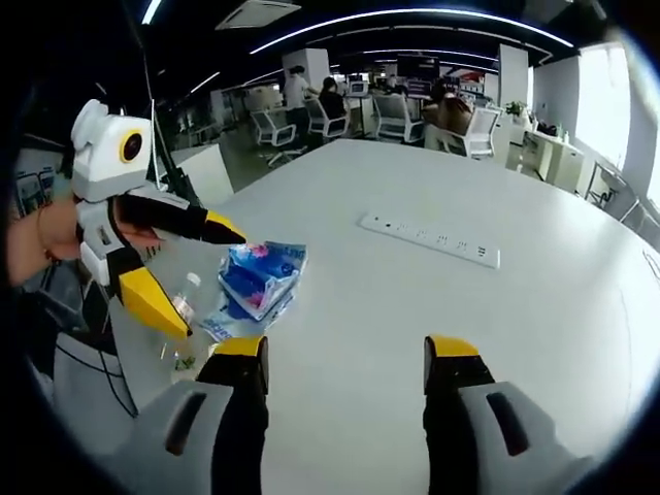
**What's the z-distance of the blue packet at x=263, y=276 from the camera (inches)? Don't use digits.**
twelve inches

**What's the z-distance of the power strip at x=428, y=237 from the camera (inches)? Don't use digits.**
sixteen inches

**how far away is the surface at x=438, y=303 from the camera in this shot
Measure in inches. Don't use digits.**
eleven inches

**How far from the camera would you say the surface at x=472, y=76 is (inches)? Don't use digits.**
one hundred thirty-eight inches

